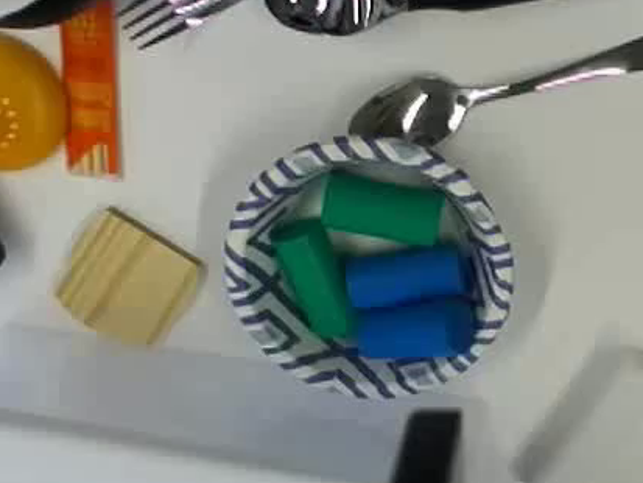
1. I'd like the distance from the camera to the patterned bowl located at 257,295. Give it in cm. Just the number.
61.9
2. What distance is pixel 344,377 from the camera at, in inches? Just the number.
24.9
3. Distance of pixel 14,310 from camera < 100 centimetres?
yes
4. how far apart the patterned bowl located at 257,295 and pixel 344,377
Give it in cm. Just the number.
6.6
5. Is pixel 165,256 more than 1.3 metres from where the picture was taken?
no
